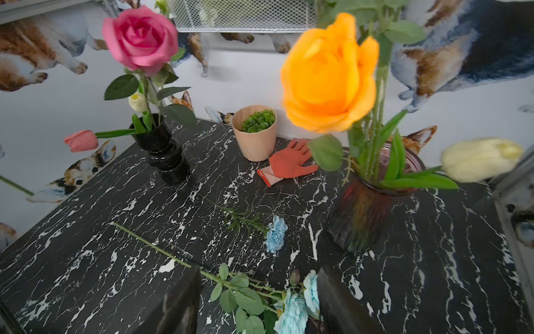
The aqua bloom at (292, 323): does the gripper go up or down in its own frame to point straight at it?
down
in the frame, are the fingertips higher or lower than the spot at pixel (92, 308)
higher
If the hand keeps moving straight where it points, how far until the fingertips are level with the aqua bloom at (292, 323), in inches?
around 3.8 inches
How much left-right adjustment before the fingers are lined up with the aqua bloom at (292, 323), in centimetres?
right 4.9 centimetres
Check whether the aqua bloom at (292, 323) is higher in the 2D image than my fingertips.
no
